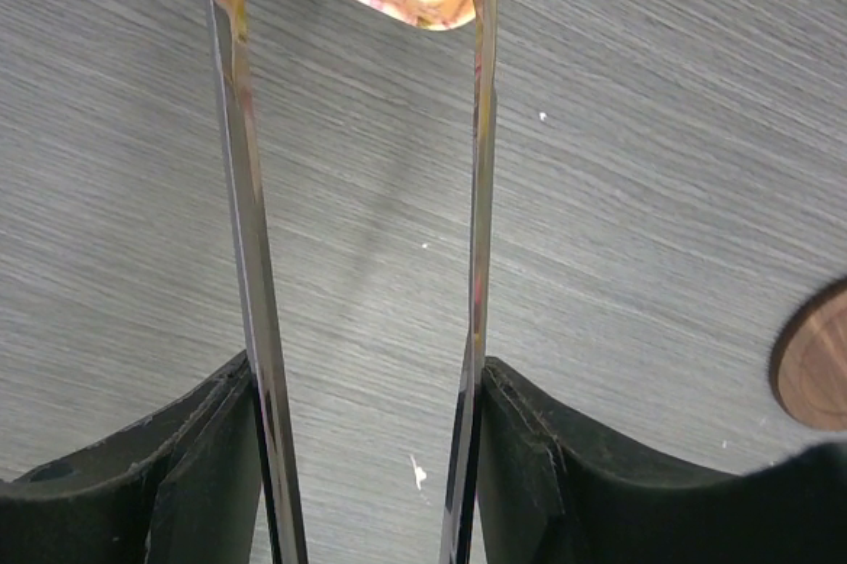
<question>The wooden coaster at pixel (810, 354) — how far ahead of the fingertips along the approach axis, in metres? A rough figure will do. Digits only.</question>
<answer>0.07</answer>
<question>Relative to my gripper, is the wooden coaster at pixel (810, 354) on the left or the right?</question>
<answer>right</answer>
